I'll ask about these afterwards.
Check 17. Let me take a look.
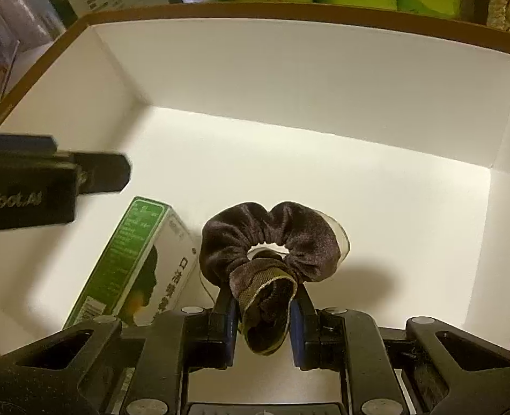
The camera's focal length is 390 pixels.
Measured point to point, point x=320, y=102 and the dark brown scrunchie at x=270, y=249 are 7.6 inches apart.
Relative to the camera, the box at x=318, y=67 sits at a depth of 10.2 inches.
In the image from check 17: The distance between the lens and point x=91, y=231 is 12.8 inches.
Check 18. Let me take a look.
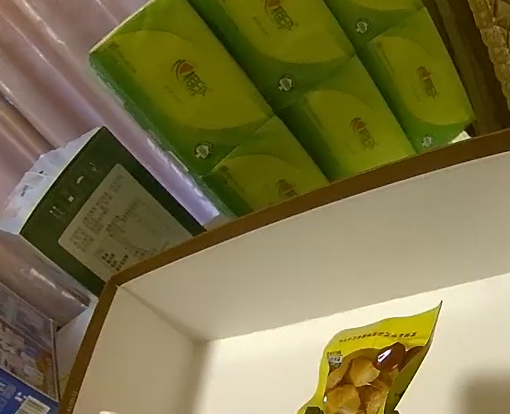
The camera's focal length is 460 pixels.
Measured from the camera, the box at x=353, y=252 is 12.2 inches away.
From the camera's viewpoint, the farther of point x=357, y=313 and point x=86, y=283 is point x=86, y=283.
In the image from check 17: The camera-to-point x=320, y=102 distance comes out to 11.3 inches.
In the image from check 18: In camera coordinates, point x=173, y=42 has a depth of 13.3 inches.
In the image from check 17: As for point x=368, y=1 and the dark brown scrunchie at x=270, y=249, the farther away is point x=368, y=1.
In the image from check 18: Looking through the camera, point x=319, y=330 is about 14.4 inches away.
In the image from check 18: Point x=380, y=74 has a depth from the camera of 15.5 inches.
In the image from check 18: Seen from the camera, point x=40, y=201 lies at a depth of 15.8 inches.
